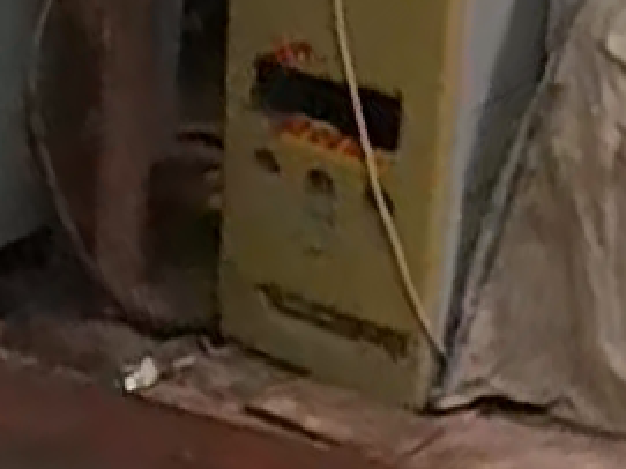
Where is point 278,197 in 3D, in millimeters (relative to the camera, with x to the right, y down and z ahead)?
(-38, -40, 1737)

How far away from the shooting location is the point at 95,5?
177.6 cm

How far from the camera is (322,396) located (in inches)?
70.04

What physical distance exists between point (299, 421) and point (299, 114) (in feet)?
1.173

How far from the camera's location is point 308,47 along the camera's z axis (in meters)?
1.574

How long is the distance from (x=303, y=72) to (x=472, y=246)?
0.806ft

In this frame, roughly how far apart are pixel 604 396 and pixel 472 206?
239mm

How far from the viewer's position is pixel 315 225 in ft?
5.615

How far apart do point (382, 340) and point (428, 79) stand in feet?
1.023

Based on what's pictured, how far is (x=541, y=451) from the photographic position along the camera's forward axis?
66.55 inches

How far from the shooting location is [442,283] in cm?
164.5

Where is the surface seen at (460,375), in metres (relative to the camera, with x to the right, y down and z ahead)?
(0.159, 0.151, 1.708)

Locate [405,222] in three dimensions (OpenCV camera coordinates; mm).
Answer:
(95, -12, 1630)

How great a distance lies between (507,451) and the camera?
5.568 ft

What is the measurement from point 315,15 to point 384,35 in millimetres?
72

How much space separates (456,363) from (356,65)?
344mm

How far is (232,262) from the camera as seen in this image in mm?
1823

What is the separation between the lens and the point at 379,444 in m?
1.729
